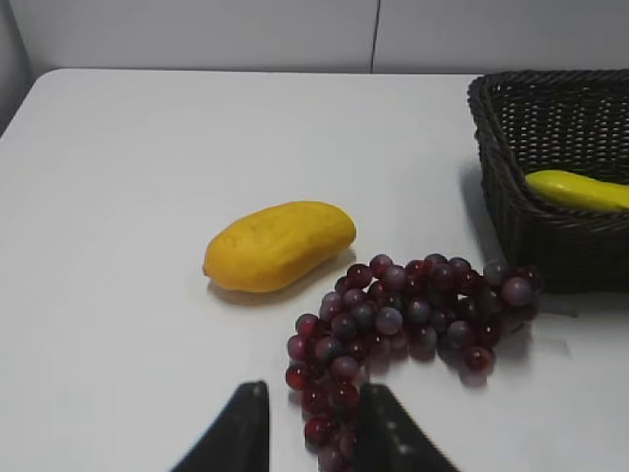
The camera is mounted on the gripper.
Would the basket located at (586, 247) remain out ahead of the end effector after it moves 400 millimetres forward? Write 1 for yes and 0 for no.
0
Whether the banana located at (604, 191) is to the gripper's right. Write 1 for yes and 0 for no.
1
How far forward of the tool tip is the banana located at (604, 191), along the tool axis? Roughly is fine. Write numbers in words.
Three hundred sixty-eight millimetres.
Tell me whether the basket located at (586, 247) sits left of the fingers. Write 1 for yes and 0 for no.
0
